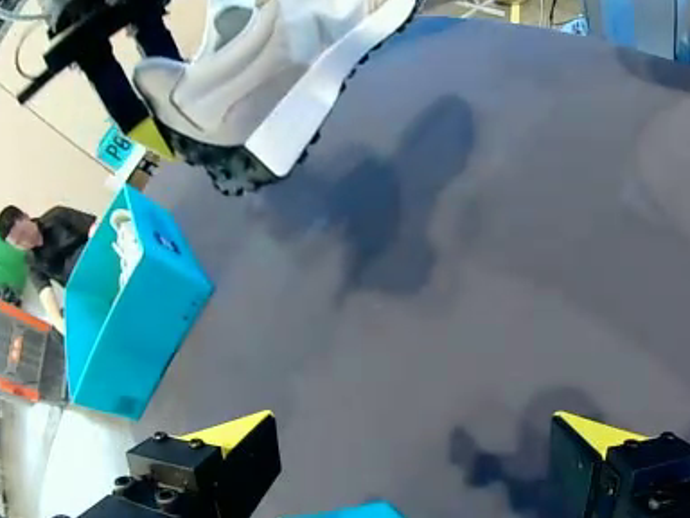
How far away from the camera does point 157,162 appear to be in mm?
1728

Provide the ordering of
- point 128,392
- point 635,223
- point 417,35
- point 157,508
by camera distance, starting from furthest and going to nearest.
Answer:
point 417,35 → point 128,392 → point 635,223 → point 157,508

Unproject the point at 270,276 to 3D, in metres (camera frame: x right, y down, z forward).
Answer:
(-0.104, 0.023, 0.521)

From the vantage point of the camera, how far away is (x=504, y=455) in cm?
26.7

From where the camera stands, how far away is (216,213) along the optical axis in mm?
687

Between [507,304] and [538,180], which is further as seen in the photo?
[538,180]

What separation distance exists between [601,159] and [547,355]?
0.22 metres

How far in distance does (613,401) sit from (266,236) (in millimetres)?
491

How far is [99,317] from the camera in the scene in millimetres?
745

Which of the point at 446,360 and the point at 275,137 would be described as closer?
the point at 275,137

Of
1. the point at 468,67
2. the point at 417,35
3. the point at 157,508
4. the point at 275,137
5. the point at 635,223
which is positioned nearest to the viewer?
the point at 157,508

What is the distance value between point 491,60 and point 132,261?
67.2cm

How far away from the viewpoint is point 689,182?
259mm

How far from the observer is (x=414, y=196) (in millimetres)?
442

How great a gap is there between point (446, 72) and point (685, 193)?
1.269ft

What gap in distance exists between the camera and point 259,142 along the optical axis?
225 millimetres

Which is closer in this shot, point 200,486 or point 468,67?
point 200,486

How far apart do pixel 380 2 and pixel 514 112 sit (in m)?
0.25

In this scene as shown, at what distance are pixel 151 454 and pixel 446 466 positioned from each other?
0.955 ft

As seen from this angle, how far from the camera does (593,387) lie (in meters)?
0.25

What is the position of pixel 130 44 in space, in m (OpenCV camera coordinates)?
(-1.315, -1.231, 1.698)

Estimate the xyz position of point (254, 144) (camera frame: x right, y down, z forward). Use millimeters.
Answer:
(-58, -70, 224)

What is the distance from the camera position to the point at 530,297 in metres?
0.31
